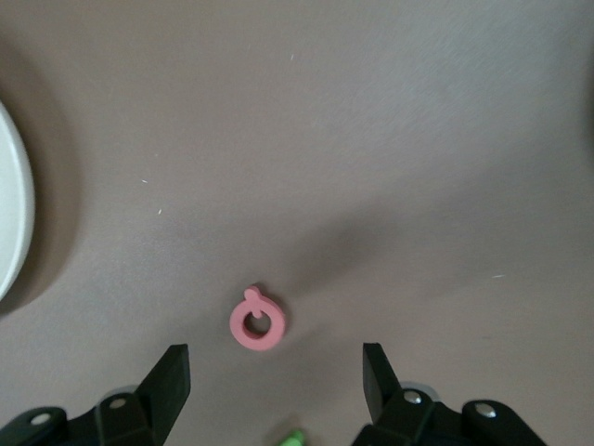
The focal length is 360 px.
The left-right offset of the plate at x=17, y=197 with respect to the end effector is 15.0 centimeters to the left.
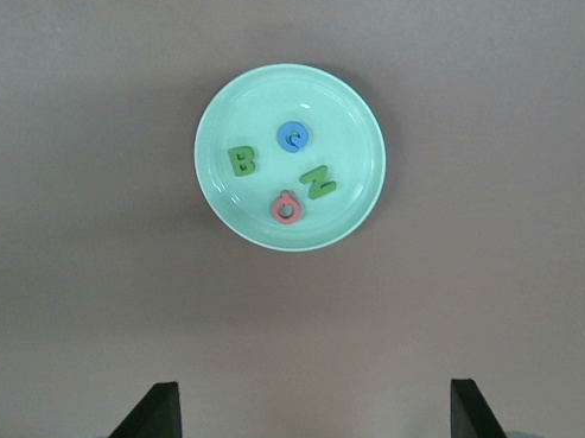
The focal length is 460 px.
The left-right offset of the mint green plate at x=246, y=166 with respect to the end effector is 9.5 centimeters to the left.
